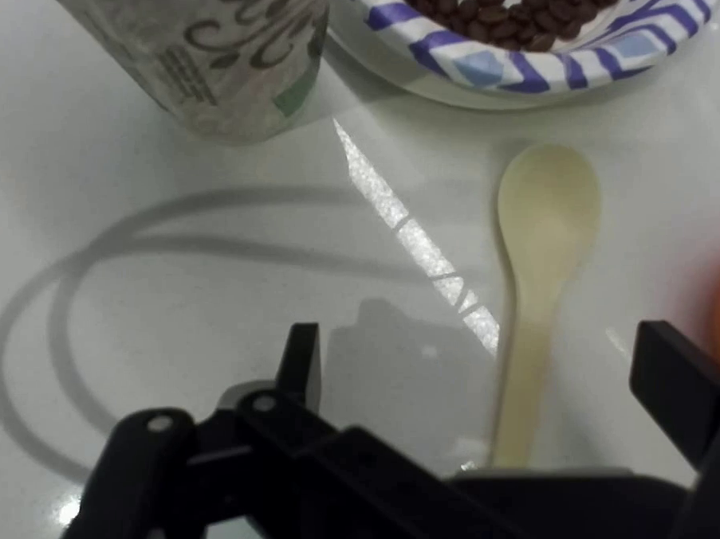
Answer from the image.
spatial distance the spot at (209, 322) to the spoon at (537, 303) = 11.4 cm.
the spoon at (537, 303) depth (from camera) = 20.5 cm.
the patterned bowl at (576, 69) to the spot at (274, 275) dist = 11.8 cm.
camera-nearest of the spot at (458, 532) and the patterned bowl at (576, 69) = The spot at (458, 532).
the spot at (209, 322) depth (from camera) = 19.8 cm.
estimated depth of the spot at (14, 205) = 20.1 cm.
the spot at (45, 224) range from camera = 20.0 cm.
